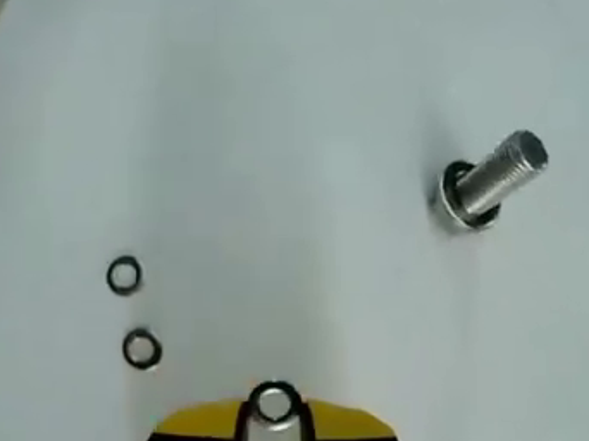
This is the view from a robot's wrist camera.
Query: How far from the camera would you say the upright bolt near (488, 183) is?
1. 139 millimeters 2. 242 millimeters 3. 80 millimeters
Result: 1
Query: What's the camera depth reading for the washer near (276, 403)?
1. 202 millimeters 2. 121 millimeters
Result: 2
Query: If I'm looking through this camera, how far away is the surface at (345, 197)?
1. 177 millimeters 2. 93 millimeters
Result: 1
